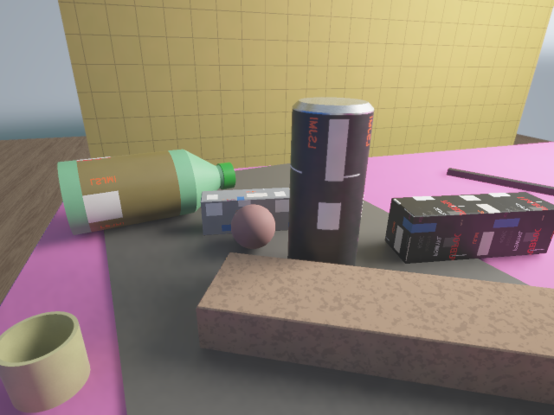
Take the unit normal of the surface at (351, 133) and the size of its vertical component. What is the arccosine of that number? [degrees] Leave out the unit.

90

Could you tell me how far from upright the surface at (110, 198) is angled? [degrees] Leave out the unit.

11

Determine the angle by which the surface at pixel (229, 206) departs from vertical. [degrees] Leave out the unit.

0

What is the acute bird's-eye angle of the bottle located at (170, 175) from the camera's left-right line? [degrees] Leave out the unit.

28

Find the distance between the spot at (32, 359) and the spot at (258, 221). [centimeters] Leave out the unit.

17

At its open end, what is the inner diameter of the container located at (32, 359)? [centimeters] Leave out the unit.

3

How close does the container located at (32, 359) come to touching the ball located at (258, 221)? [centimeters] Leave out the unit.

14

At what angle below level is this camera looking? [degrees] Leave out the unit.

24

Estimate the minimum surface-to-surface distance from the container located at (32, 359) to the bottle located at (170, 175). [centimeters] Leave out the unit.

13

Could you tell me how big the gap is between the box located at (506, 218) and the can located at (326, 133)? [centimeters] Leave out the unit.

5

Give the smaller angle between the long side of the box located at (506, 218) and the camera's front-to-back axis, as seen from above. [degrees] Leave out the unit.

81

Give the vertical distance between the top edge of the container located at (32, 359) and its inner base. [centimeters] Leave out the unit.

3

